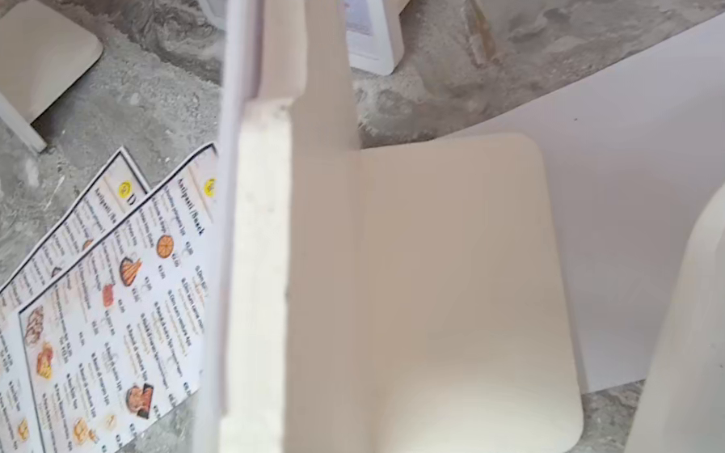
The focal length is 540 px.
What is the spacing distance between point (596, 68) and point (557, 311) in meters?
0.123

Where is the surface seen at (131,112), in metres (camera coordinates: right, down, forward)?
(-0.186, -0.083, 0.427)

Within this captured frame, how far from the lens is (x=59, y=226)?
41.5 cm

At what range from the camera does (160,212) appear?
1.236ft

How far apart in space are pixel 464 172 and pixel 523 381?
0.340ft

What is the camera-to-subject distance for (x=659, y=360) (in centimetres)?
17.5

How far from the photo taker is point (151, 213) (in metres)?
0.380

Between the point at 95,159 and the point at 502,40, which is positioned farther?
the point at 95,159

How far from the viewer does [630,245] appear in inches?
10.22

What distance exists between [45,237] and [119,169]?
0.081 meters

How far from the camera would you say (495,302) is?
0.884 ft

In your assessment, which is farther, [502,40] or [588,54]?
[502,40]

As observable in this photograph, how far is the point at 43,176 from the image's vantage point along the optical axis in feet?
1.451

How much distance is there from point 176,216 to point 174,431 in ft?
0.442

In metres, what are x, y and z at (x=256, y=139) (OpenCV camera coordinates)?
(-0.017, -0.012, 0.082)

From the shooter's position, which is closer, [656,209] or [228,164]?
[228,164]

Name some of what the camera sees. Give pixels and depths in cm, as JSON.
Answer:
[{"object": "blank white sheet", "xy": [674, 105], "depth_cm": 27.4}, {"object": "white tray", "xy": [674, 331], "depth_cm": 17.8}]

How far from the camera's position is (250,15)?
0.095 m
